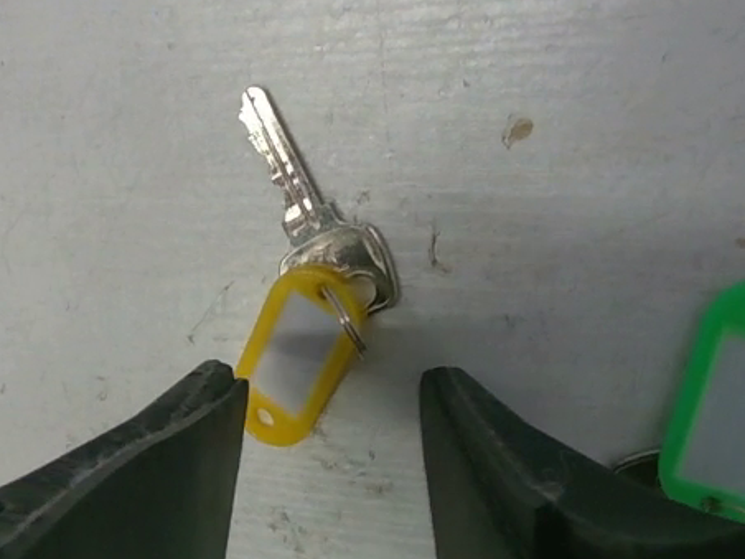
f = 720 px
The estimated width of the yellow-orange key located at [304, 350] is 2.3 cm.
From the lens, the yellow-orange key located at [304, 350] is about 16.2 cm away.
